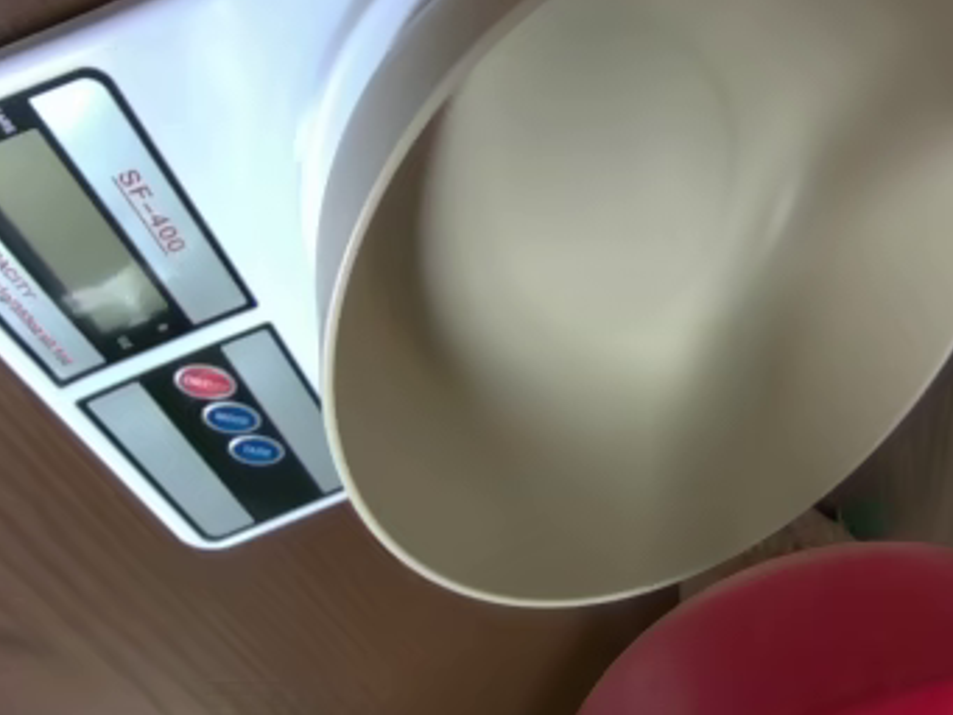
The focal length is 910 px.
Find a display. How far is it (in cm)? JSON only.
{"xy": [34, 188], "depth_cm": 19.8}
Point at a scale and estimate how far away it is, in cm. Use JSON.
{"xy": [121, 182], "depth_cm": 20.3}
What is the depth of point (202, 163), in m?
0.21
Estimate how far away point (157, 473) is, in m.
0.26
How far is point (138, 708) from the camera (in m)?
0.34
